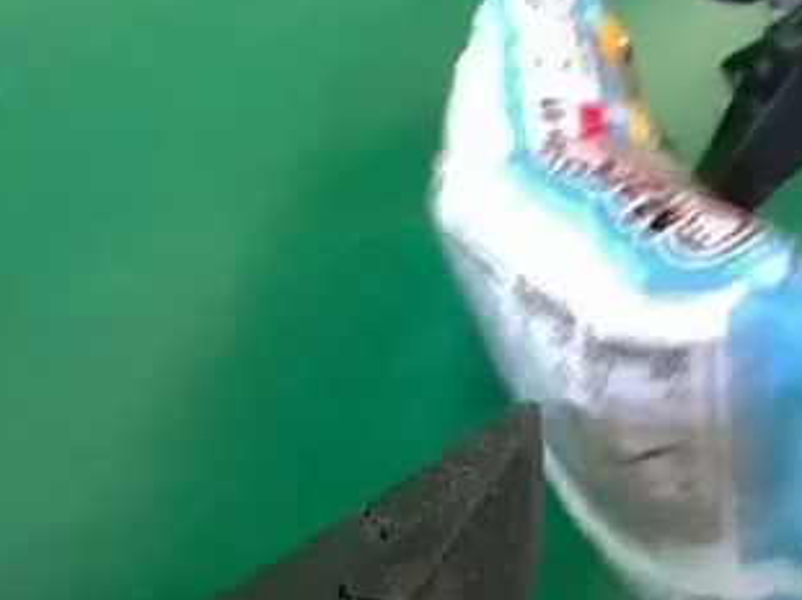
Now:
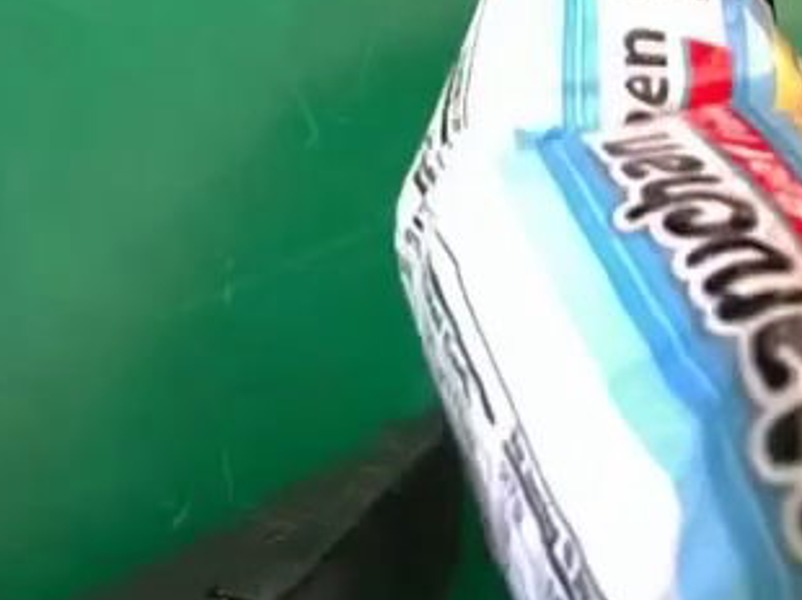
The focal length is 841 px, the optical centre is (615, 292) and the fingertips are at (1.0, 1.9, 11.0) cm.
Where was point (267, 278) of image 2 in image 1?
[322, 261]
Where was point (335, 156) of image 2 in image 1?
[355, 187]
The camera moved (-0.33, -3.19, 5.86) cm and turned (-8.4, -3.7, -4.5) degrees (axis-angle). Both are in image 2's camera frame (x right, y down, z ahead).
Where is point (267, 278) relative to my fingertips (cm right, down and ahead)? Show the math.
Same point in image 1: (322, 261)
Lens distortion: small
Corrected for the turn = (322, 261) rotated by (8.4, 3.7, 4.5) degrees = (385, 117)
Shift in y = 117 - 278 = -161 px
Pixels from centre = 117 - 292 = -175 px
Depth = (focal length * move down - pixels from centre * move ahead) / shift = (841 * (-3.19) - (-175) * 5.86) / (-161) = (-2682.79 - (-1025.5)) / (-161) = -1657.29 / (-161) = 10.3 cm
Right of the camera = (x - centre x) * depth / focal length = (267 - 615) * 10.3 / 841 = -4.3 cm
Down from the camera = (y - centre y) * depth / focal length = (278 - 292) * 10.3 / 841 = -0.2 cm
From the fingertips = (right, down, depth) - fingertips = (-4.3, -0.2, 10.3) - (1.0, 1.9, 11.0) = (-5.3, -2.1, -0.7) cm
If I closed now, would that point be between the fingertips? no
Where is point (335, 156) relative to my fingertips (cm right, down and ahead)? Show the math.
Same point in image 1: (355, 187)
Lens distortion: small
Corrected for the turn = (355, 187) rotated by (8.4, 3.7, 4.5) degrees = (420, 43)
Shift in y = 43 - 156 = -113 px
Pixels from centre = 43 - 292 = -249 px
Depth = (focal length * move down - pixels from centre * move ahead) / shift = (841 * (-3.19) - (-249) * 5.86) / (-113) = (-2682.79 - (-1459.14)) / (-113) = -1223.65 / (-113) = 10.8 cm
Right of the camera = (x - centre x) * depth / focal length = (335 - 615) * 10.8 / 841 = -3.6 cm
Down from the camera = (y - centre y) * depth / focal length = (156 - 292) * 10.8 / 841 = -1.7 cm
From the fingertips = (right, down, depth) - fingertips = (-3.6, -1.7, 10.8) - (1.0, 1.9, 11.0) = (-4.6, -3.6, -0.2) cm
If I closed now, would that point be between the fingertips? no
